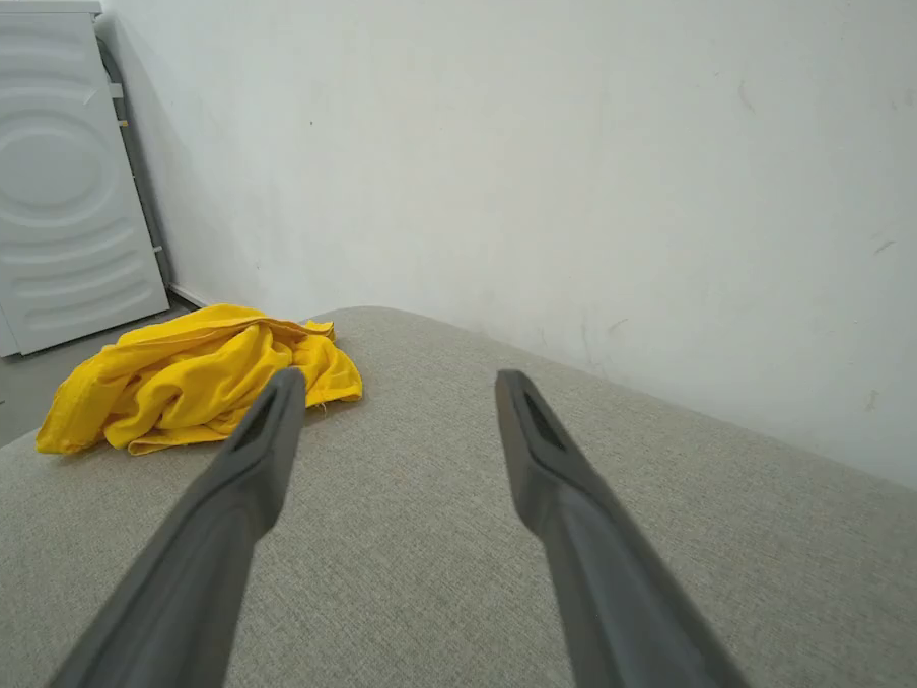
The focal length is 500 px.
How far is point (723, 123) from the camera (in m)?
0.41
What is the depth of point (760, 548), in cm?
25.6
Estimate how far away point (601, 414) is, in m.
0.38
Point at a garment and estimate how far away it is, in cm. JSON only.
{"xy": [193, 379], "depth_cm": 34.6}
